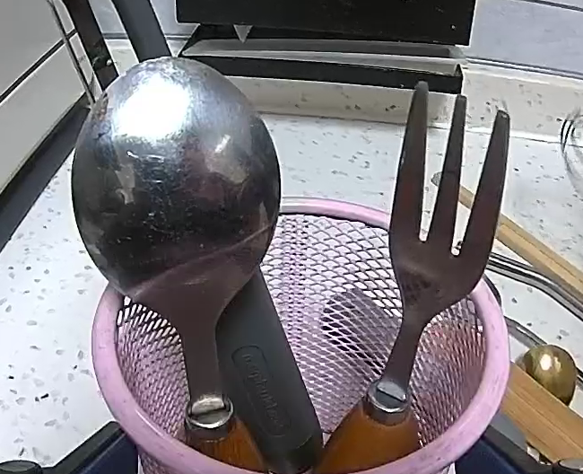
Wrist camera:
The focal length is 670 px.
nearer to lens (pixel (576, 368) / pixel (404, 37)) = pixel (576, 368)
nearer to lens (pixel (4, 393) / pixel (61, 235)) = pixel (4, 393)
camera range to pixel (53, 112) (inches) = 14.2
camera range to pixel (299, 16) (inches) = 13.5
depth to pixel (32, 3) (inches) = 12.4
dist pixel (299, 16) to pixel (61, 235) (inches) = 6.6
